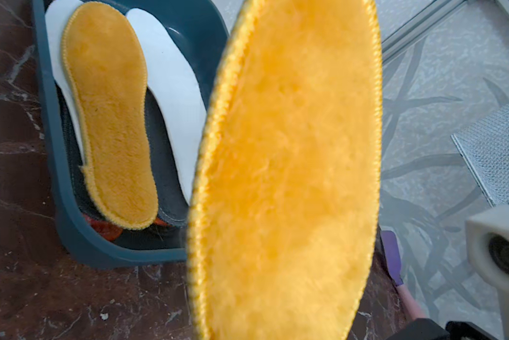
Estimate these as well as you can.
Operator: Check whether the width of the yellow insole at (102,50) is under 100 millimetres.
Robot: Yes
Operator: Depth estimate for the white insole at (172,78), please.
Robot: It's 0.360 metres away.
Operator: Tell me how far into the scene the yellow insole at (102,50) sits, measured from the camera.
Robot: 0.304 metres from the camera.
